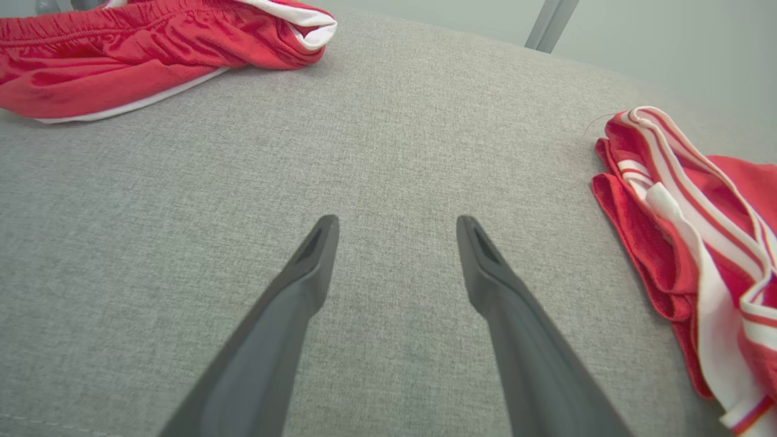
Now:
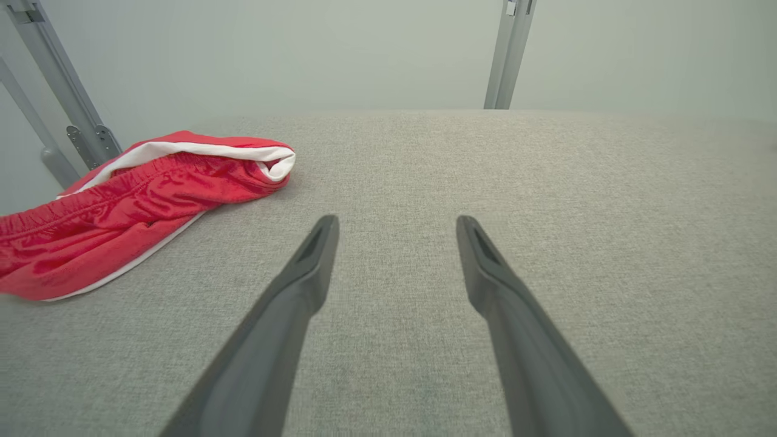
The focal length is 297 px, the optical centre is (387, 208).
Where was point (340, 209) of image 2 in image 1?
[374, 98]
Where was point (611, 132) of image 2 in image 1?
[656, 97]
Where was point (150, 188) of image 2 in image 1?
[171, 25]
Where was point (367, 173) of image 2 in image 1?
[406, 72]
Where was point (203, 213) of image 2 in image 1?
[225, 70]
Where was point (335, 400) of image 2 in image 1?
[355, 266]
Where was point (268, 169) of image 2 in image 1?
[303, 36]
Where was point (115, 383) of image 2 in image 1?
[116, 210]
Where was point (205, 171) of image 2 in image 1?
[233, 21]
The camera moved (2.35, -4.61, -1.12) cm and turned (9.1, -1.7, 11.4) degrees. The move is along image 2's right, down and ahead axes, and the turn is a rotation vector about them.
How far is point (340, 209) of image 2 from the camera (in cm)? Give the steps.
In image 1: (374, 98)
Lens distortion: small
Corrected for the turn = (374, 98) rotated by (-9.1, 1.7, -11.4) degrees = (367, 153)
Parallax in y = 153 - 209 = -56 px
Pixels from centre = 153 - 208 = -55 px
Depth = (focal length · move down - pixels from centre · move ahead) / parallax = (297 · (-4.61) - (-55) · (-1.12)) / (-56) = (-1369.17 - 61.6) / (-56) = -1430.77 / (-56) = 25.5 cm
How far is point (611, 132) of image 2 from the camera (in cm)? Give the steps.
In image 1: (656, 97)
Lens distortion: too large to triangulate
Estimated depth ≈ 37.1 cm
